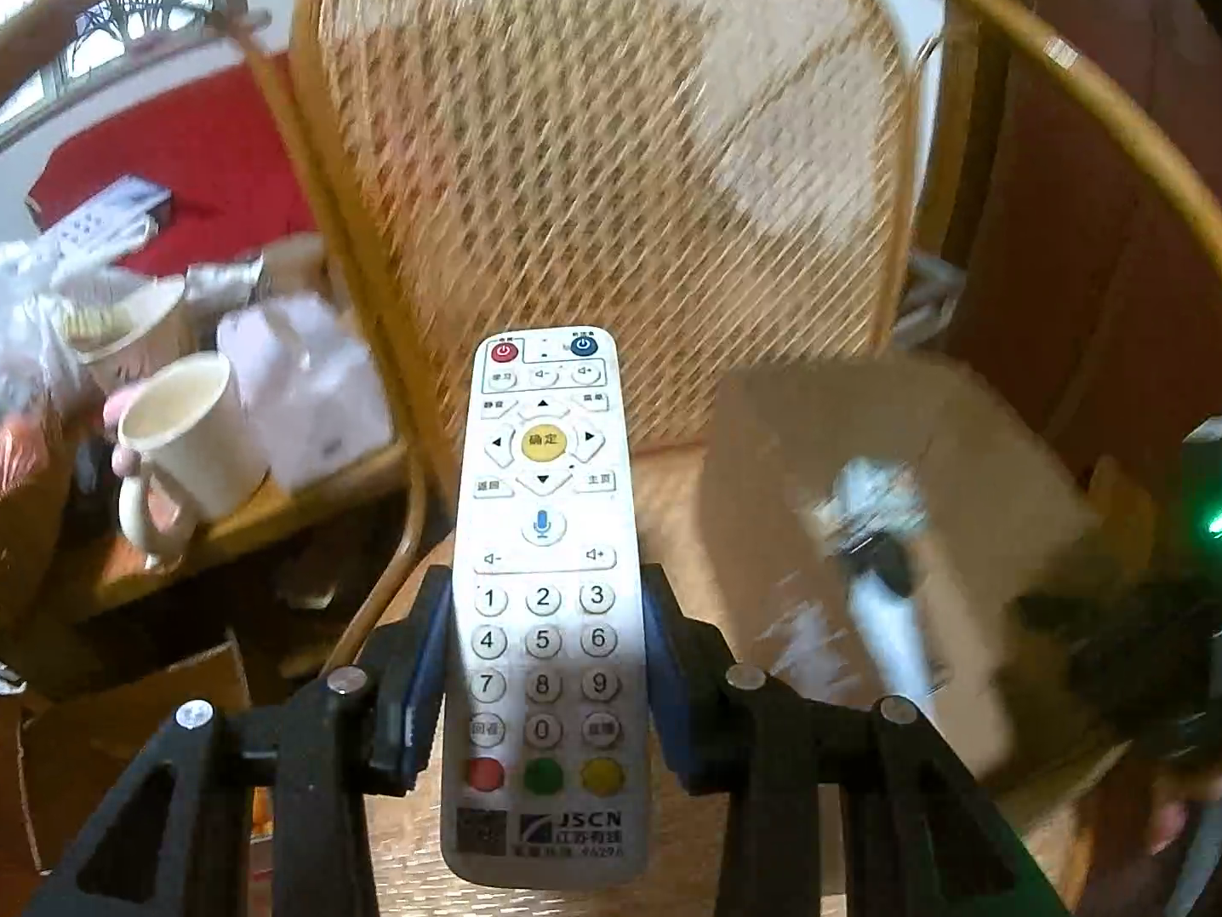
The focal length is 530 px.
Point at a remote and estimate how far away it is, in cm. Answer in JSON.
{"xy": [545, 689], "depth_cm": 10.0}
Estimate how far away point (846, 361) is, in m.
0.251
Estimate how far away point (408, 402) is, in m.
0.280
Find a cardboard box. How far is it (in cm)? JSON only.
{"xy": [966, 562], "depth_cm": 23.7}
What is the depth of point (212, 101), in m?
1.123
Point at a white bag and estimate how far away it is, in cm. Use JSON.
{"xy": [308, 381], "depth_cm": 31.2}
